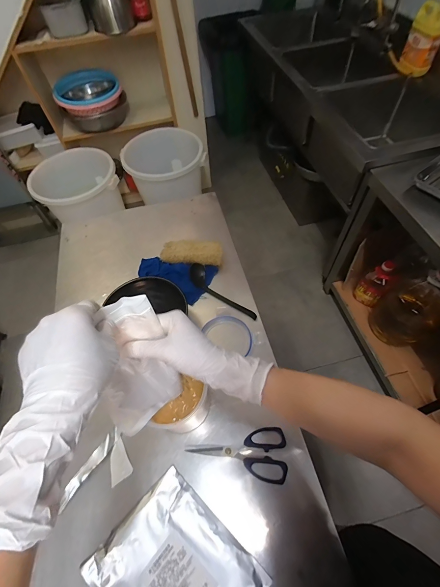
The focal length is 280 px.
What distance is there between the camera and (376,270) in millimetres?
1279

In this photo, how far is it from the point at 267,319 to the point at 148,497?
1.24 metres

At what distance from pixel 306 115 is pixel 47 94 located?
1.61 metres

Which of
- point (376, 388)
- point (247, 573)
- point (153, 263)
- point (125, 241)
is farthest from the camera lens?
point (376, 388)

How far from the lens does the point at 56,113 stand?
183.7cm

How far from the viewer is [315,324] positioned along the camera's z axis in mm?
1605

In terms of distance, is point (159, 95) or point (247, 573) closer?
point (247, 573)

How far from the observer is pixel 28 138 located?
177.7cm

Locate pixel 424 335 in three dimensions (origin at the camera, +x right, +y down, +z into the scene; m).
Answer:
(0.880, 0.178, 1.200)

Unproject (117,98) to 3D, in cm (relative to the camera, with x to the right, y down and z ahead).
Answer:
(-64.1, -121.6, 173.7)

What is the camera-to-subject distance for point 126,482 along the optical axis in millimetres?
514

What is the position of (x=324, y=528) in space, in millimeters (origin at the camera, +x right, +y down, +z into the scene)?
(178, 398, 473)

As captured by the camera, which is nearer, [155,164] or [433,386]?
[433,386]

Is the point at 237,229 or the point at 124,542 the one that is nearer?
the point at 124,542

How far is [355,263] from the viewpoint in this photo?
4.466 ft

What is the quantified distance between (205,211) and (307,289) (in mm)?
1006

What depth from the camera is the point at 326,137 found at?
1.18 meters

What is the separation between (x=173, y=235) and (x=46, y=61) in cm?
165.5

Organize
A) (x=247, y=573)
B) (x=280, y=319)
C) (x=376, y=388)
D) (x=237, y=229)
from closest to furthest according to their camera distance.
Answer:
(x=247, y=573), (x=376, y=388), (x=280, y=319), (x=237, y=229)

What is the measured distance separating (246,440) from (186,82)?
1915 mm

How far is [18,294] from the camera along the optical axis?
5.695 feet

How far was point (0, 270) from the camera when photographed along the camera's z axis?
1.75m

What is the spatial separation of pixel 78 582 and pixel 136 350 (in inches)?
16.55
